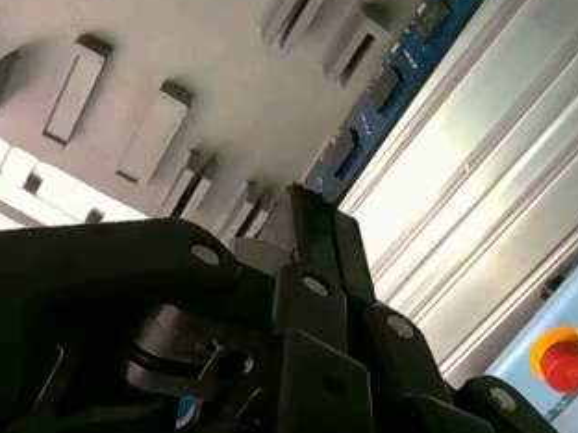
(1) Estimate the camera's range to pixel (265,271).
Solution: Approximately 13.1 cm
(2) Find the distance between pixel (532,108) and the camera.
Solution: Approximately 40.0 cm
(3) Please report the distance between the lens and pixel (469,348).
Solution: Approximately 46.7 cm
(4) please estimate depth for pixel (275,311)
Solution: Approximately 11.3 cm
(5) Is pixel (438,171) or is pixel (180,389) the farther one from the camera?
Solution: Pixel (438,171)
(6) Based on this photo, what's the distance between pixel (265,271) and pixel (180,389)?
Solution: Approximately 3.0 cm
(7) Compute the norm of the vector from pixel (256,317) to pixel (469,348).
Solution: Approximately 37.5 cm
